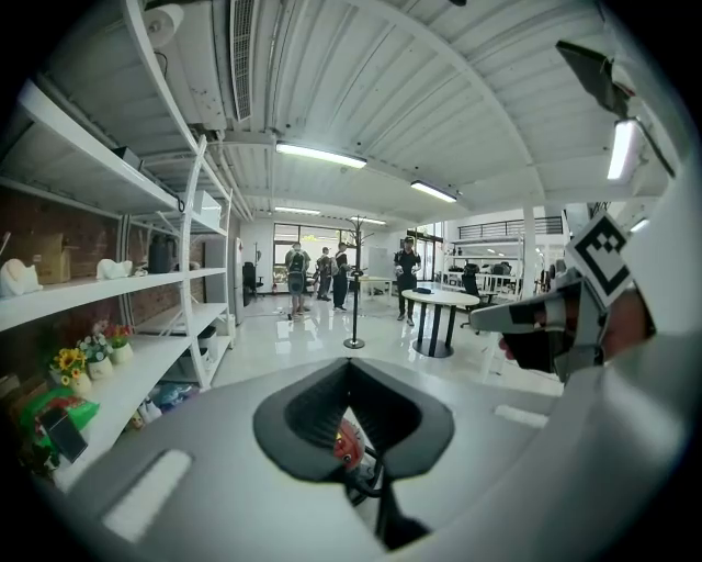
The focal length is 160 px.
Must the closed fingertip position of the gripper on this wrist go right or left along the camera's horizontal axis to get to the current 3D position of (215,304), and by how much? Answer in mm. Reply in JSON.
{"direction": "left", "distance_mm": 1535}

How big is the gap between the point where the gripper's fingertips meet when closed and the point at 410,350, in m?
2.180

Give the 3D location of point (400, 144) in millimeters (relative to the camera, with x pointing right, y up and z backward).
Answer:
(741, 1973, -1929)

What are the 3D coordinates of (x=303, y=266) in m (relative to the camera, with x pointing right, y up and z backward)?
(-0.869, 0.295, -3.074)

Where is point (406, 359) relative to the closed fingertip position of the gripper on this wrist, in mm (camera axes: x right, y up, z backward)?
(652, -847, -1655)

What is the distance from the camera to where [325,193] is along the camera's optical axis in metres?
3.788

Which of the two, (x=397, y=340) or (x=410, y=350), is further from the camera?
(x=397, y=340)

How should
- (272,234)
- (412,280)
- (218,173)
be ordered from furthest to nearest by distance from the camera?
(272,234)
(412,280)
(218,173)

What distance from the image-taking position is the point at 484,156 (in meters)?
1.744

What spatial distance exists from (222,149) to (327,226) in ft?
13.374

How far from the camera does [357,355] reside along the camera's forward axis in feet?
6.132

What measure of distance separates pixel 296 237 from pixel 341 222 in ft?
5.304

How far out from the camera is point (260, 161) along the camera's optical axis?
91.75 inches

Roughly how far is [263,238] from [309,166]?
3124 mm

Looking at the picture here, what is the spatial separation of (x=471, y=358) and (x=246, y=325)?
11.111 ft

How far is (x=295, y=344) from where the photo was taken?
208.7 centimetres

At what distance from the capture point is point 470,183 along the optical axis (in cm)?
243.6

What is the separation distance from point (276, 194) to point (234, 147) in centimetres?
168.2

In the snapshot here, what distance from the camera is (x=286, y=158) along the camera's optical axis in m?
2.324

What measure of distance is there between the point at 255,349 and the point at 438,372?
211.3 cm

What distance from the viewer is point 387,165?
2446 millimetres

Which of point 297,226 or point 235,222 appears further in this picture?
point 297,226

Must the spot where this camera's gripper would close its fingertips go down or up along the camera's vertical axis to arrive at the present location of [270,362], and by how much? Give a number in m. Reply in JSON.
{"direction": "down", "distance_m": 0.814}

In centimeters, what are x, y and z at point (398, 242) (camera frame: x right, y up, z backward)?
(176.1, 141.7, -569.8)

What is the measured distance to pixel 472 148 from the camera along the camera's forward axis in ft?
5.489

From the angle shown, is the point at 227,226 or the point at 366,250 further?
the point at 366,250

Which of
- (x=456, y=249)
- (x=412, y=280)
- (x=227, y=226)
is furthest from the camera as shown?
(x=456, y=249)
